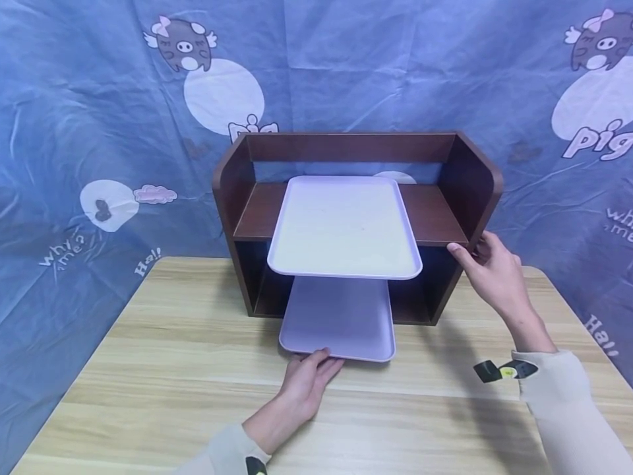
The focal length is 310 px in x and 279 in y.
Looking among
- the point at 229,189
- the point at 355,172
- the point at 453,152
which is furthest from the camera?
the point at 355,172

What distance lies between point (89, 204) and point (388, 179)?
0.603m

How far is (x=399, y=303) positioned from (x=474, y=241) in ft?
0.850

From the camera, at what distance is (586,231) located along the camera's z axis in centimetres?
66.8

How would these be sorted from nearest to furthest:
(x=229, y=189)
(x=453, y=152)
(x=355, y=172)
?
(x=229, y=189), (x=453, y=152), (x=355, y=172)

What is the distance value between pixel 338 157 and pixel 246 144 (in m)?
0.182

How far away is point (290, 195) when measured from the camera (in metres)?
0.590

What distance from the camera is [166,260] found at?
816 millimetres

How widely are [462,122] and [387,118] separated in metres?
0.127

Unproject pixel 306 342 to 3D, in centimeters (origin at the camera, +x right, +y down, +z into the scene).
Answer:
(-1.9, 21.8, 57.2)

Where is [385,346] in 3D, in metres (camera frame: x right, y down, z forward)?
(0.126, 0.222, 0.569)

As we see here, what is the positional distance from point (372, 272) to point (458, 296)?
393 millimetres

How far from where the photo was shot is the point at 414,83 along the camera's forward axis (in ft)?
1.662

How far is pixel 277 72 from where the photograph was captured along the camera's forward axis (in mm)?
497

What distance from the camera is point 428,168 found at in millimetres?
623

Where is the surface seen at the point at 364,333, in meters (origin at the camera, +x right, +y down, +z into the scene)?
(0.092, 0.205, 0.593)

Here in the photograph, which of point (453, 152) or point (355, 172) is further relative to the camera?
point (355, 172)

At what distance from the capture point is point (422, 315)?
2.178 feet

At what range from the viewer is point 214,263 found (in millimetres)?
830

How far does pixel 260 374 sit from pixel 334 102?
57.1cm

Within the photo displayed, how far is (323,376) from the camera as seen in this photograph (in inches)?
20.91

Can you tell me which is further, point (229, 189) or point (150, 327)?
point (150, 327)

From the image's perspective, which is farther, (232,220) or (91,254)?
(91,254)
